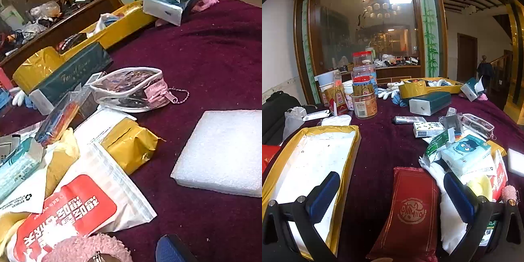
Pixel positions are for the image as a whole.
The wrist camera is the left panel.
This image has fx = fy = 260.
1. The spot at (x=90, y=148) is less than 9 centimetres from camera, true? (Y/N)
N
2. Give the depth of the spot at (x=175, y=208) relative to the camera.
roughly 17.3 centimetres
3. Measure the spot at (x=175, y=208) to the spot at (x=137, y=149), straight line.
roughly 5.9 centimetres
